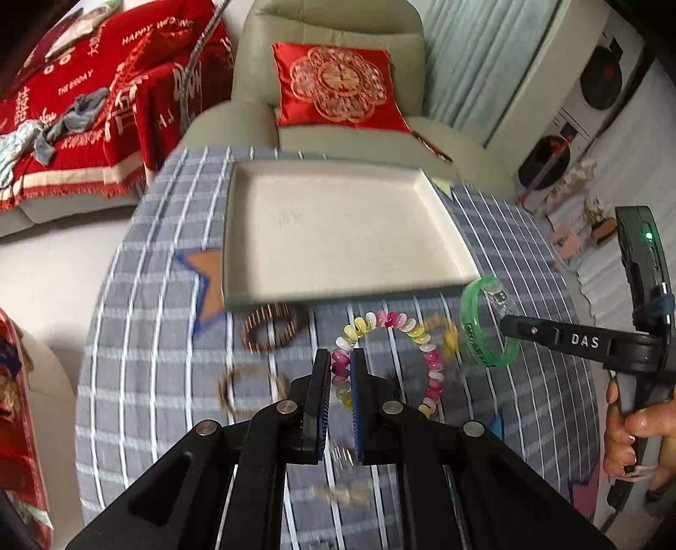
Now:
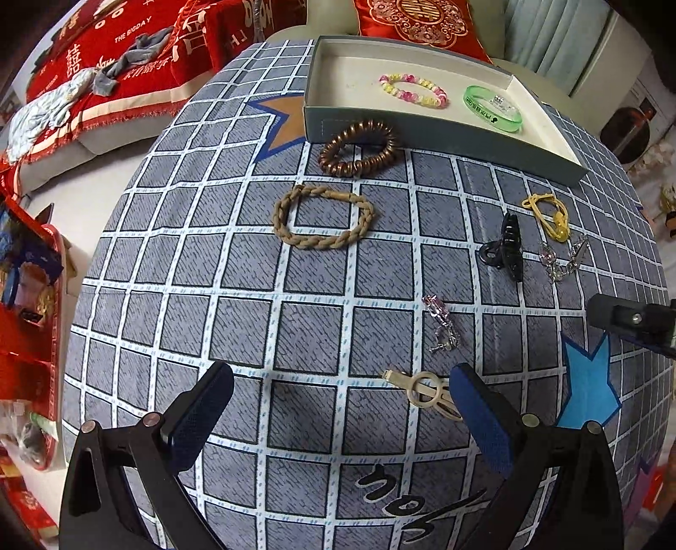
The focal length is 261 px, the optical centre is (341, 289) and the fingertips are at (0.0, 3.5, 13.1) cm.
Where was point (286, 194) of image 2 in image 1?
[222, 375]
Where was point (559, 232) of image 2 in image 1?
[448, 352]
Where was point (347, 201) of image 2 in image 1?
[267, 377]
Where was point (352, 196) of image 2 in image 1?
[270, 373]
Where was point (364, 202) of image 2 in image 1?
[279, 377]
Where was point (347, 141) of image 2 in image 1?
[260, 319]
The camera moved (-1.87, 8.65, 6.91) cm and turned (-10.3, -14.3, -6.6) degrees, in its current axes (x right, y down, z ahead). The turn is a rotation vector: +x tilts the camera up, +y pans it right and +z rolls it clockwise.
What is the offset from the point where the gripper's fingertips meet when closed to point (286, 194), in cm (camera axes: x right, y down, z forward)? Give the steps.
In image 1: (222, 375)
Lens distortion: too large to triangulate
Estimated depth ≈ 15.7 cm
Right of the camera ≈ -3.5 cm
Down from the camera ≈ -6.0 cm
Offset = (right, down, depth) − fingertips = (-3.5, -6.0, 15.7) − (0.0, 3.5, 13.1) = (-3.5, -9.5, 2.6) cm
Would closing now pinch that exact spot? no
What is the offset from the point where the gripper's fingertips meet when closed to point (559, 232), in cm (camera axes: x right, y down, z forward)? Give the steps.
In image 1: (448, 352)
Lens distortion: too large to triangulate
Estimated depth ≈ 15.8 cm
Right of the camera ≈ 18.3 cm
Down from the camera ≈ -4.8 cm
Offset = (right, down, depth) − fingertips = (18.3, -4.8, 15.8) − (0.0, 3.5, 13.1) = (18.3, -8.3, 2.7) cm
Would closing now pinch that exact spot? no
